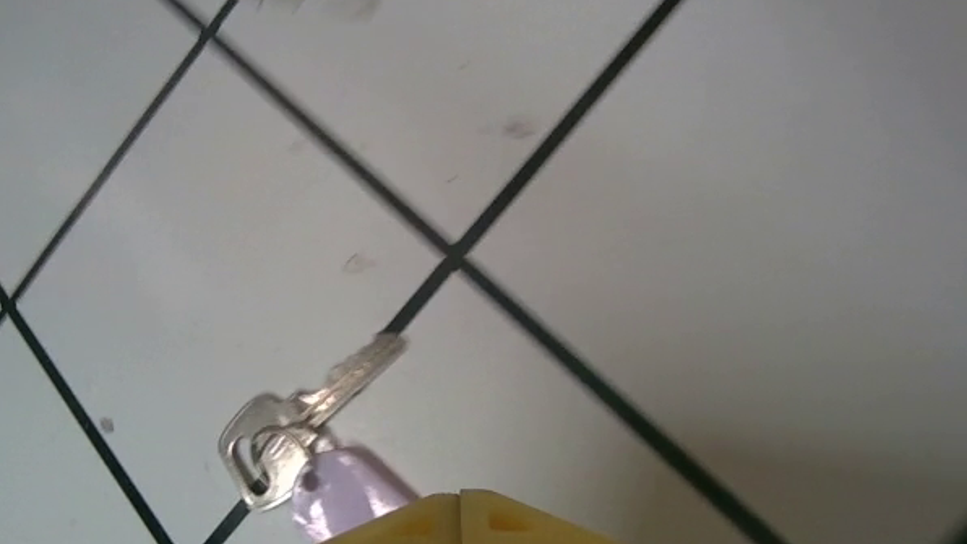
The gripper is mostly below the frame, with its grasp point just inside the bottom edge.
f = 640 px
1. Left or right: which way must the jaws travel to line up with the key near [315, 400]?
left
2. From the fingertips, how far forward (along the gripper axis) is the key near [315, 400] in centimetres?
approx. 5.2 cm
